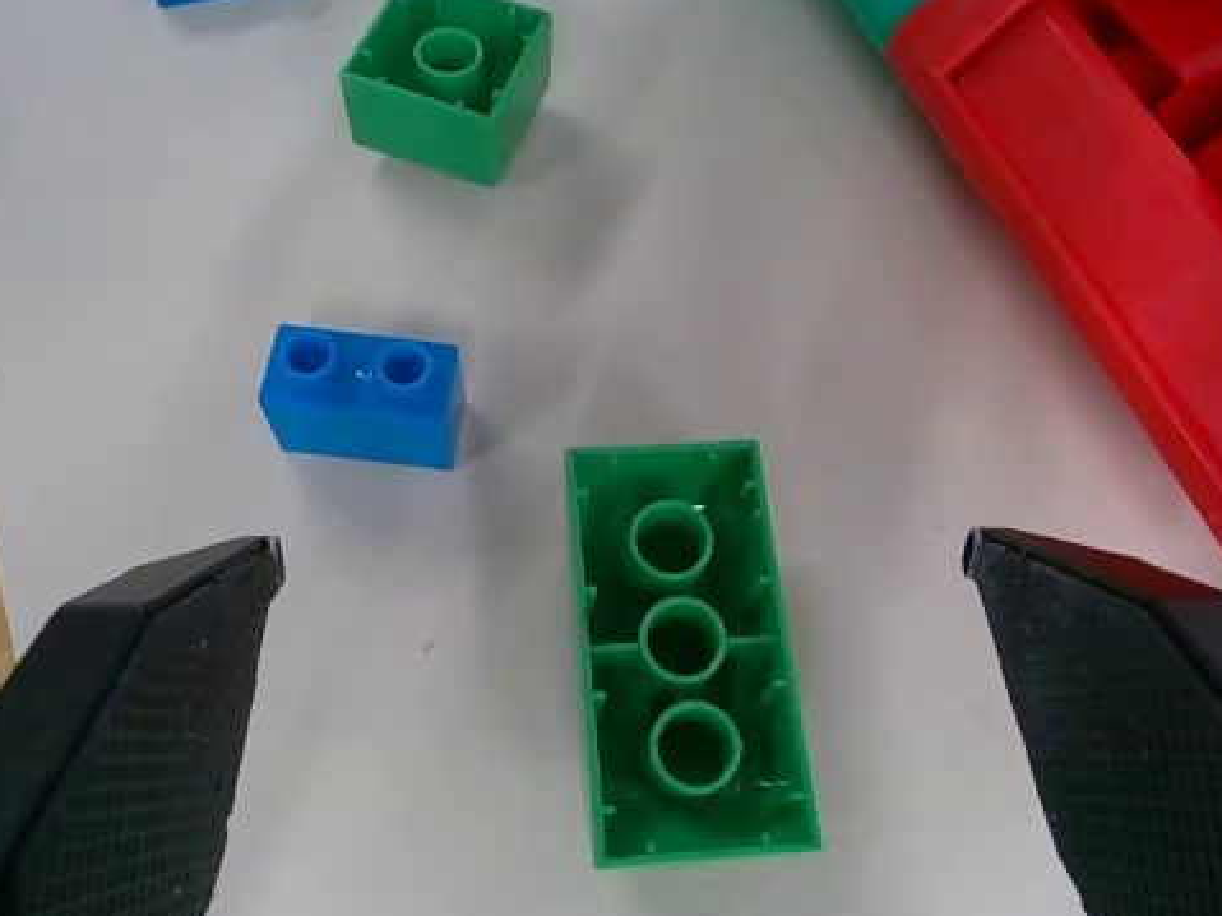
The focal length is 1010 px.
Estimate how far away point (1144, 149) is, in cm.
16.6
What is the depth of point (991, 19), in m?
0.184
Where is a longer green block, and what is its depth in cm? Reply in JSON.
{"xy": [690, 651], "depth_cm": 16.8}
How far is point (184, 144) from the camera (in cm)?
21.8
